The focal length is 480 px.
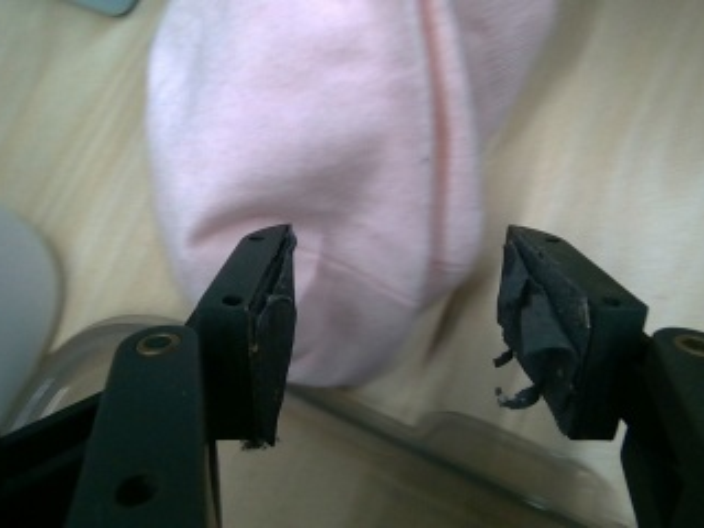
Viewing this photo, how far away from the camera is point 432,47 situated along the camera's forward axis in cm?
8.5

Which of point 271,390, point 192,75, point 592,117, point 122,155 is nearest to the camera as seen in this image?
point 271,390

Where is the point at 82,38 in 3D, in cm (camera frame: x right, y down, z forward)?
(-8.8, -7.4, 15.9)

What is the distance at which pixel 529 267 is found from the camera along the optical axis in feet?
0.286

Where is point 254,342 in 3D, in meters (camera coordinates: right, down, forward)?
(-0.014, 0.011, 0.068)

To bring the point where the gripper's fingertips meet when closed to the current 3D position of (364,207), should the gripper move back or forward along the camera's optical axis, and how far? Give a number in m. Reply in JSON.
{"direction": "back", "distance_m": 0.020}

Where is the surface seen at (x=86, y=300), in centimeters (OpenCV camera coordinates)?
(-7.4, 1.0, 13.6)

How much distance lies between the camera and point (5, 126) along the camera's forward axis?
0.511 feet

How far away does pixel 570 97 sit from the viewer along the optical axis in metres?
0.125

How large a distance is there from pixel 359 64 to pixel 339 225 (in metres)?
0.030

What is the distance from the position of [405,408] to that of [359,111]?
69 mm

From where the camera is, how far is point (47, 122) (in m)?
0.153

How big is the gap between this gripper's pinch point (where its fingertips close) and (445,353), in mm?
17

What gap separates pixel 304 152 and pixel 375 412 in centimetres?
6.4

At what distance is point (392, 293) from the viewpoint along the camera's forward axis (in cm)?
10.0

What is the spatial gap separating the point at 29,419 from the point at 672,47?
194mm

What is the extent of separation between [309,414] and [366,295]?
40 millimetres

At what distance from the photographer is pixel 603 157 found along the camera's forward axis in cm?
12.0

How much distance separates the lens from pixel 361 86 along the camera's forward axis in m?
0.085

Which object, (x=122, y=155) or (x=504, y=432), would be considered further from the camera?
(x=122, y=155)

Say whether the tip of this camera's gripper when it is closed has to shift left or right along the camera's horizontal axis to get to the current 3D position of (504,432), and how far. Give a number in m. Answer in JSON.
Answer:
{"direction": "right", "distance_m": 0.022}

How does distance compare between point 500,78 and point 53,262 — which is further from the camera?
point 53,262

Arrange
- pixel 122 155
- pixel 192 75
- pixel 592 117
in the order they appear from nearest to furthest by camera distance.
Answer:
1. pixel 192 75
2. pixel 592 117
3. pixel 122 155

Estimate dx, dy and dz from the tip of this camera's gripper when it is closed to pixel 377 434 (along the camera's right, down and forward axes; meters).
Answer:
(-0.007, 0.033, 0.000)

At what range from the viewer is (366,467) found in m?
0.112

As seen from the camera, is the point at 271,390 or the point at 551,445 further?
the point at 551,445
